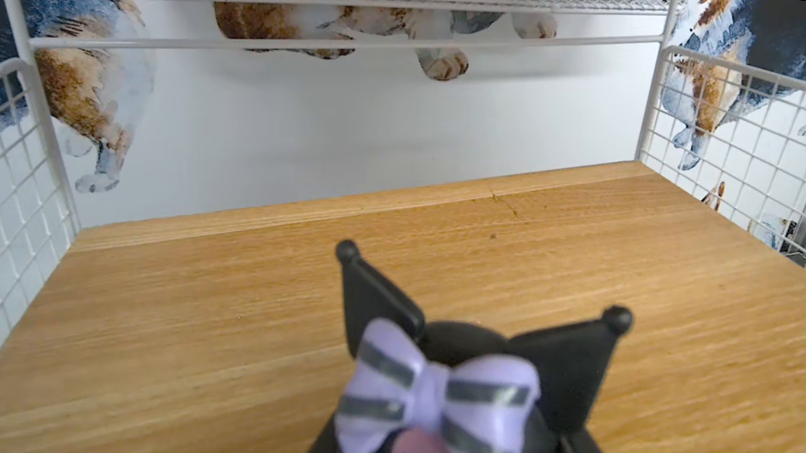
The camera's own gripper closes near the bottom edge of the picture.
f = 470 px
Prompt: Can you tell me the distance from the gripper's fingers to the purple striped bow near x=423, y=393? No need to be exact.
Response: Approximately 4 cm.

